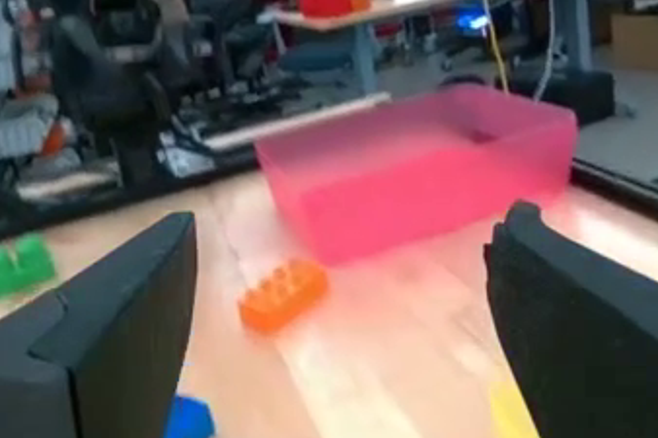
In a left-right mirrored copy of the photo, which side of the orange block at 292,289 is the blue block at 191,427 on, left or right?
right

Counting pixel rows from the top of the image, which of the orange block at 292,289 or the blue block at 191,427 has the lower row index?
the orange block

If the wrist camera rolled 180 degrees about its lens axis, on which side of the orange block at 292,289 would the blue block at 191,427 appear, left or right?
right

